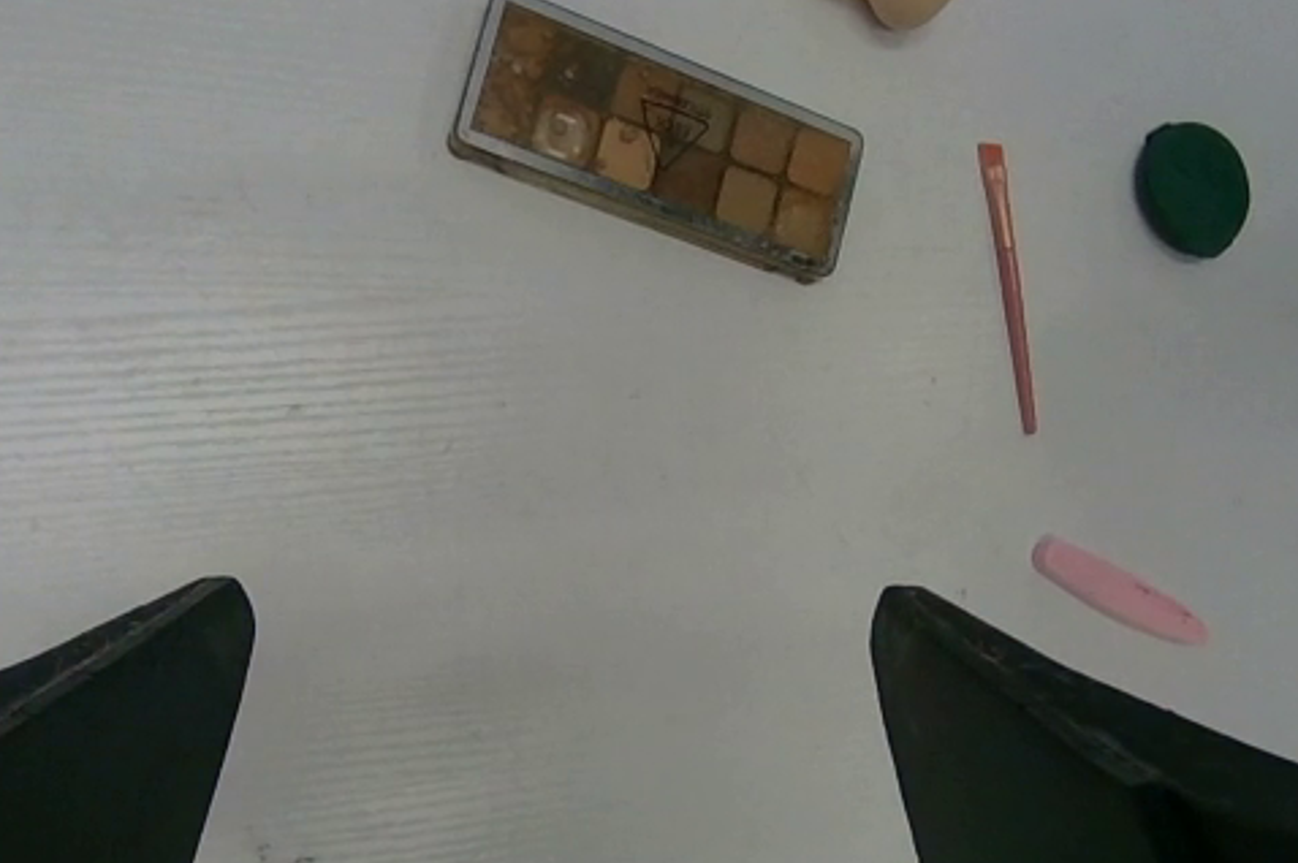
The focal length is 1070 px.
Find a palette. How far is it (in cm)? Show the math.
Position in the image: (577, 109)
Endpoints: (474, 68), (848, 207)
Size in the image = √((848 − 474)² + (207 − 68)²) = 399 px
True size ≈ 12.7 cm
Distance from the camera = focal length × true size / size in the image = 1070 × 12.7 / 399 = 34.1 cm
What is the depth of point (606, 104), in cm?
32.5
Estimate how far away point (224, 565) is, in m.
0.294
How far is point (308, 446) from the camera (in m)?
0.302
